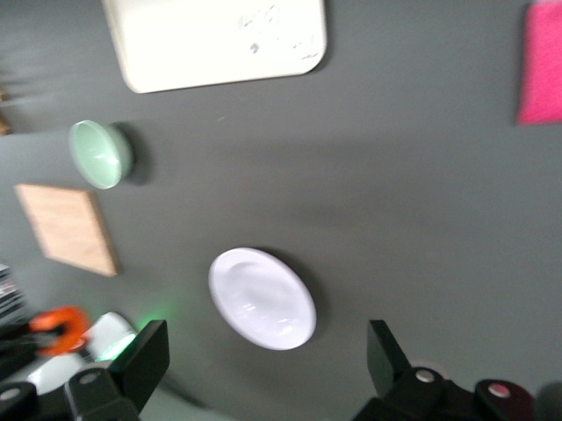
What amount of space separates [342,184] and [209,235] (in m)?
0.31

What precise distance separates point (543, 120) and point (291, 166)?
0.31 metres

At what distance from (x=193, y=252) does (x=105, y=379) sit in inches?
24.79

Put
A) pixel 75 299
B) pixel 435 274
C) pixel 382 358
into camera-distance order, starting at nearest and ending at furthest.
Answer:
pixel 382 358 < pixel 435 274 < pixel 75 299

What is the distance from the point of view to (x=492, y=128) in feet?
1.23

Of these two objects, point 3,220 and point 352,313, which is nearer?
point 352,313

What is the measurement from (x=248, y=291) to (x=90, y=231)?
0.49 metres

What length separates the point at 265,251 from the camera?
24.34 inches

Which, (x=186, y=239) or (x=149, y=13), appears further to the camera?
(x=186, y=239)

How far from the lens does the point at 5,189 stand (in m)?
1.05

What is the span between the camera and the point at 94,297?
105.4cm

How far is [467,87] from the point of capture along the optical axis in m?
0.37

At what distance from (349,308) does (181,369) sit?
24.87 inches

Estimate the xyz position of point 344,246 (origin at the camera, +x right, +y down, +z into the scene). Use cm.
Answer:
(9.5, 5.5, 53.1)

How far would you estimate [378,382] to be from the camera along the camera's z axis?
13.2 centimetres

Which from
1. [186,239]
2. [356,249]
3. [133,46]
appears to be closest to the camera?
[356,249]

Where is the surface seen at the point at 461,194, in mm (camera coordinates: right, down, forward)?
(219, -22, 417)

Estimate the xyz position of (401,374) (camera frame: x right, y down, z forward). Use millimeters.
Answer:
(39, 54, 111)

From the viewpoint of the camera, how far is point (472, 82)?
36.7 centimetres

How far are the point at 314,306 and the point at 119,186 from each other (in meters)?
0.50

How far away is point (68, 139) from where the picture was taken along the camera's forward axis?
77.5 cm

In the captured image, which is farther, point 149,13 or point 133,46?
point 133,46

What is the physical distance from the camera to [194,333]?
84.9 centimetres
